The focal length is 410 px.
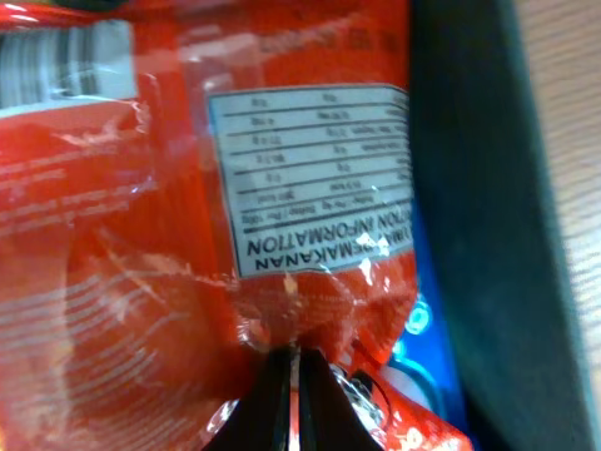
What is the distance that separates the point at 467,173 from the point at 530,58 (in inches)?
2.00

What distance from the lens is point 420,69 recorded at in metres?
0.151

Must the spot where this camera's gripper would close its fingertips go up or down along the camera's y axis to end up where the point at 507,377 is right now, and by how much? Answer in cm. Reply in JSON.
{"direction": "down", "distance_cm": 3.2}

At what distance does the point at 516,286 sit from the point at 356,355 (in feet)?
0.348

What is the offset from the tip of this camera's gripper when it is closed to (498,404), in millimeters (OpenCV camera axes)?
(88, 43, 80)

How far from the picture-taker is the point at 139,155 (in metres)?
0.083

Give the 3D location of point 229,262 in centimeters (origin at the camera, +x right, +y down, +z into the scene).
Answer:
(-1.5, 0.8, 8.5)

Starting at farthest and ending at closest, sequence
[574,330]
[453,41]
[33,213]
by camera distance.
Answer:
[574,330] > [453,41] > [33,213]

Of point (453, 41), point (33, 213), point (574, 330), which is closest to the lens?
point (33, 213)

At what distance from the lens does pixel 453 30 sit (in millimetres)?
151

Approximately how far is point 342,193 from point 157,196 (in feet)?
0.127

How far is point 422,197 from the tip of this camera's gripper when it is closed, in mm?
91

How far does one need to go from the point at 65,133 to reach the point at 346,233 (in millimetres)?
61

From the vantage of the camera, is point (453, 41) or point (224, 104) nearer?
point (224, 104)

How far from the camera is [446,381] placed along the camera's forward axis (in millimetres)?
163

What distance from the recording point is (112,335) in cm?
8.5

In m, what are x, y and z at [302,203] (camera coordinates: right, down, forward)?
(0.000, -0.005, 0.085)

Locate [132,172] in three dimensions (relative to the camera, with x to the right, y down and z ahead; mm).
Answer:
(-34, -11, 82)

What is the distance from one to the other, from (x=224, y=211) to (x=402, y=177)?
0.139 feet

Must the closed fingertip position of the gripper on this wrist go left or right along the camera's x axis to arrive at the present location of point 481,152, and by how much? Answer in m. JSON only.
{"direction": "right", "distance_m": 0.073}

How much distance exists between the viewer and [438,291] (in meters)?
0.162

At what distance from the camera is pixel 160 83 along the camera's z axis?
8.2 cm

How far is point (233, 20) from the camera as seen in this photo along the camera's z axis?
0.085m

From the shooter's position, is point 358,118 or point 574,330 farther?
point 574,330

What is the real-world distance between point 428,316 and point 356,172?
0.091 meters

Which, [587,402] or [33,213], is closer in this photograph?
[33,213]

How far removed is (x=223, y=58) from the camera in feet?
0.273
